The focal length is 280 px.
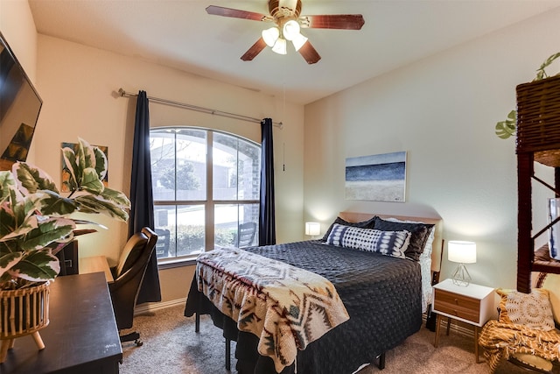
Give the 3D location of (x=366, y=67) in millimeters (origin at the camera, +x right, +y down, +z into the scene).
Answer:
(1029, -1432, 3332)

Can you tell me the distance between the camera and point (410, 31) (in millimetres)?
2582

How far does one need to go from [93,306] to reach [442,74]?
3567mm

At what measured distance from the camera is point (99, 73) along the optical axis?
9.82 feet

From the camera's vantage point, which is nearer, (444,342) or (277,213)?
(444,342)

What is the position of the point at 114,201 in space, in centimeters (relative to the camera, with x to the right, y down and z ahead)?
(-49, 4, 83)

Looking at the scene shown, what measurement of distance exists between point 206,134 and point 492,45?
3.26 m

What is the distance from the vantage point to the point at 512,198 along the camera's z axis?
248 cm

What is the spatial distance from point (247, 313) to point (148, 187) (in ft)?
6.49

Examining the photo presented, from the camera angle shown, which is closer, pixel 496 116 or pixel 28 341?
pixel 28 341

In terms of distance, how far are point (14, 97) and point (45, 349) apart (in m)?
1.36

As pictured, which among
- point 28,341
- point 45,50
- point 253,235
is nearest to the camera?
point 28,341

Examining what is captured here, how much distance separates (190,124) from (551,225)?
11.6 feet

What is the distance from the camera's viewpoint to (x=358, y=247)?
3014 millimetres

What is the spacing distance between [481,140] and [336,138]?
187cm

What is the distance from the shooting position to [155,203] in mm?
3354

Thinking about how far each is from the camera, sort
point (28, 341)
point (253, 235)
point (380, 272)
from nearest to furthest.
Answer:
point (28, 341)
point (380, 272)
point (253, 235)

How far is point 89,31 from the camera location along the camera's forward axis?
2.66m

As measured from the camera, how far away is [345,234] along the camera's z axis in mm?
3209

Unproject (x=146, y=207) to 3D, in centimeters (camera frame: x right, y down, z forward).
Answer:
(-149, 22, 311)

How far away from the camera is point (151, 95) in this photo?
10.8 ft

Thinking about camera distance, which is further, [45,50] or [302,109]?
[302,109]

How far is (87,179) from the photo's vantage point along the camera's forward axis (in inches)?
31.3
